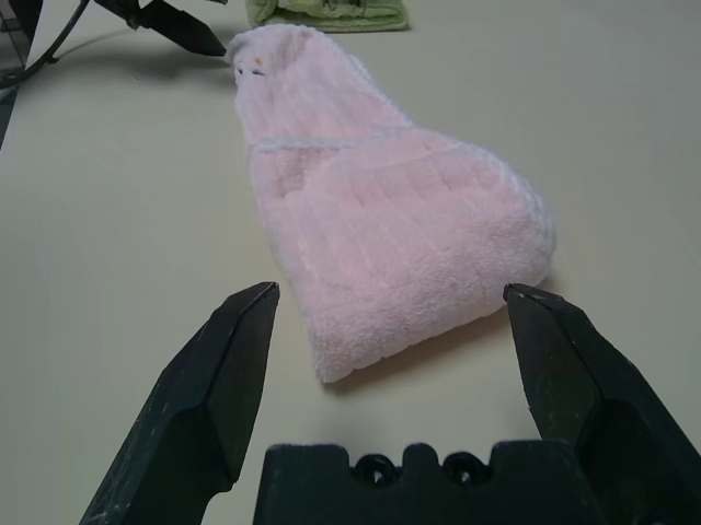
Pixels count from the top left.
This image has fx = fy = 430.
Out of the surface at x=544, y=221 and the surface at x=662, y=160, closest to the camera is the surface at x=544, y=221.
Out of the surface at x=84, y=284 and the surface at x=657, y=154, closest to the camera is the surface at x=84, y=284.
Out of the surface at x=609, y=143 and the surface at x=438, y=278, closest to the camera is the surface at x=438, y=278.
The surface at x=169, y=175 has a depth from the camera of 27.9 centimetres.
